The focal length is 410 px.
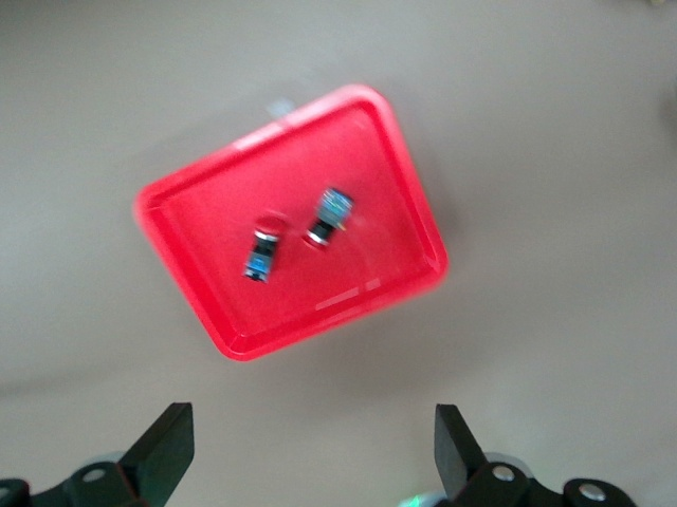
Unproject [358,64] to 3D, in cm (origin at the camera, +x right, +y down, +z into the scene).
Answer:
(1.9, -22.4, 47.3)

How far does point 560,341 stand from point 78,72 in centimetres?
72.3

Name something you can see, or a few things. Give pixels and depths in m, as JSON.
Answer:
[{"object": "red tray", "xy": [213, 232], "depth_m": 0.537}]

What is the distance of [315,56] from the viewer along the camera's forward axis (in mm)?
470

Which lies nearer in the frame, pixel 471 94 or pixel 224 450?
pixel 471 94

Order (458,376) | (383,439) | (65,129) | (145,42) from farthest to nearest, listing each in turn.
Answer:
(383,439), (458,376), (65,129), (145,42)

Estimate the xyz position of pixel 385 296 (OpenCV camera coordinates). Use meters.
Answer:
(0.057, 0.050, 0.538)

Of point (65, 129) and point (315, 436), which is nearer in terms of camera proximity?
point (65, 129)

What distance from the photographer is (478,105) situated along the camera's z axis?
0.488 meters

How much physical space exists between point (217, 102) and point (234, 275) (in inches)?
8.65

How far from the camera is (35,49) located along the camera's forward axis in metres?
0.468

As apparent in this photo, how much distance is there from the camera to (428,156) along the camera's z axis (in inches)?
20.01

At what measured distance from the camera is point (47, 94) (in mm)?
483

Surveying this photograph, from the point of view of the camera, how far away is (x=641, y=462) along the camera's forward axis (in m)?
0.671

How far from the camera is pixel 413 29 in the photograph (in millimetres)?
462

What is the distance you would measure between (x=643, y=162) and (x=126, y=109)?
2.103ft

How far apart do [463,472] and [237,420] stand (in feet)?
1.949

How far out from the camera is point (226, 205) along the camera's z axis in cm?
52.5
